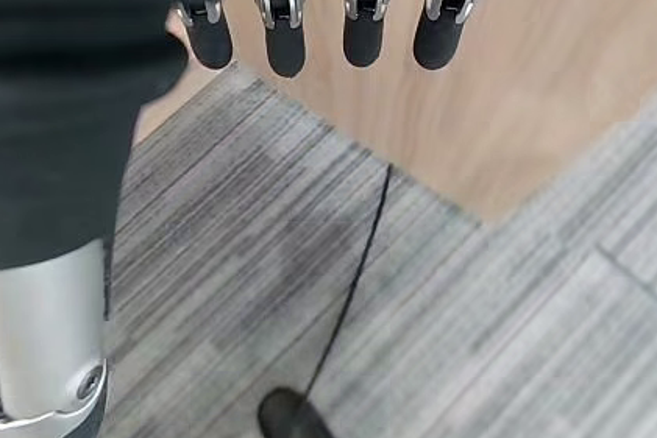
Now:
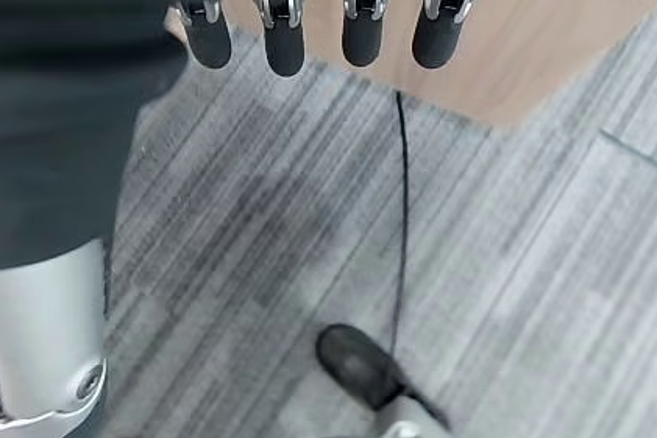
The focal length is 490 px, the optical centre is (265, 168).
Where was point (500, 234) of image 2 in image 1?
[472, 332]
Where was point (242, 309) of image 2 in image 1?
[197, 349]
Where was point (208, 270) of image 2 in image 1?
[175, 302]
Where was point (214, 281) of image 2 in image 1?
[178, 314]
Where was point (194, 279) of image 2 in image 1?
[159, 308]
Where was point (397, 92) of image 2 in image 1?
[391, 164]
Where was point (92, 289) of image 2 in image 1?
on the gripper
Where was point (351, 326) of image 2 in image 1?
[300, 394]
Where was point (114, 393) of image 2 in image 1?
hidden
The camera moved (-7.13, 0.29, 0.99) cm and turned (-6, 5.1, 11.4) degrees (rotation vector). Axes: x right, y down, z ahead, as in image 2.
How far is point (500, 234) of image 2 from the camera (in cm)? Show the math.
In image 1: (472, 332)
Lens distortion: small
With the camera's turn undone = (472, 332) rotated by (6, -5.1, -11.4) degrees = (440, 236)
Shift in x = 440 - 500 = -60 px
Pixels from centre = 440 - 265 = 175 px
Depth = (focal length × move right - pixels from centre × move ahead) / shift = (490 × (-7.13) - 175 × 0.99) / (-60) = (-3493.7 - 173.25) / (-60) = -3666.95 / (-60) = 61.1 cm
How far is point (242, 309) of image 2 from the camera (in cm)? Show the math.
In image 1: (197, 349)
Lens distortion: small
With the camera's turn undone = (197, 349) rotated by (6, -5.1, -11.4) degrees = (187, 309)
Shift in x = 187 - 242 = -55 px
Pixels from centre = 187 - 265 = -78 px
Depth = (focal length × move right - pixels from centre × move ahead) / shift = (490 × (-7.13) - (-78) × 0.99) / (-55) = (-3493.7 - (-77.22)) / (-55) = -3416.48 / (-55) = 62.1 cm
